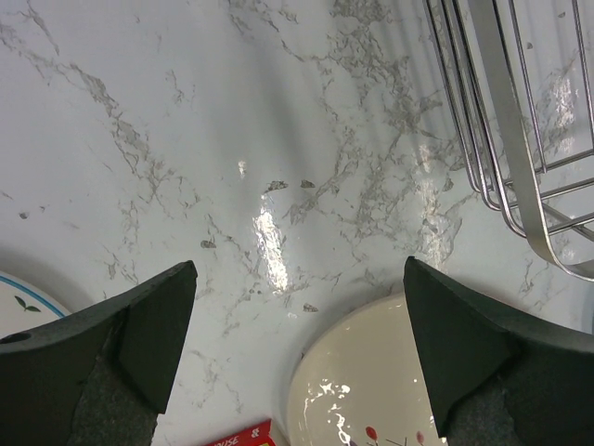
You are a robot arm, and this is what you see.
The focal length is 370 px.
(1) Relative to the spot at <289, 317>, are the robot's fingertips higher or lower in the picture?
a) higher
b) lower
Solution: a) higher
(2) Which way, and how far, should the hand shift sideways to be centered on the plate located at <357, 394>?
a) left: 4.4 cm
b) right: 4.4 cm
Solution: b) right: 4.4 cm
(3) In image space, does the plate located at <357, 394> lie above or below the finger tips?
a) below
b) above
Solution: a) below
